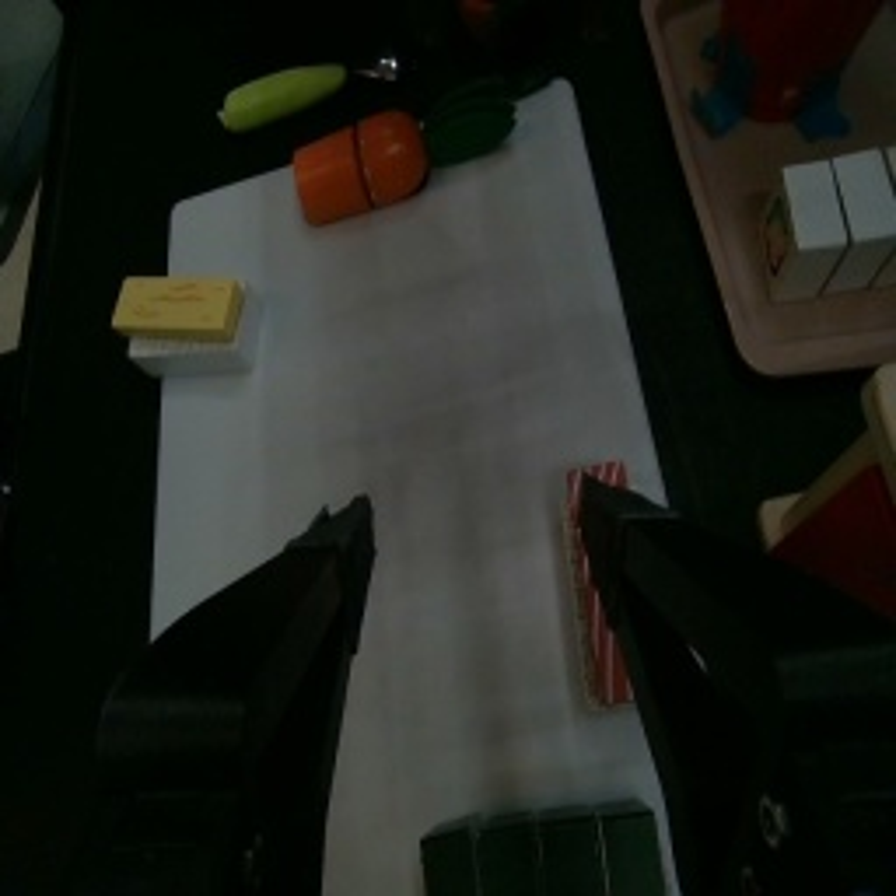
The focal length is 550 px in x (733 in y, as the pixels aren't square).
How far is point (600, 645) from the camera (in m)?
0.221
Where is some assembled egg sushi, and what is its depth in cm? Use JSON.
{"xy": [180, 316], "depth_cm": 29.3}
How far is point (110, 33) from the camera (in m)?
0.443
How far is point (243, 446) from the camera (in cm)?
31.0
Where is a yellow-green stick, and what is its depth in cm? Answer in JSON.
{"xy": [281, 92], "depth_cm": 35.4}
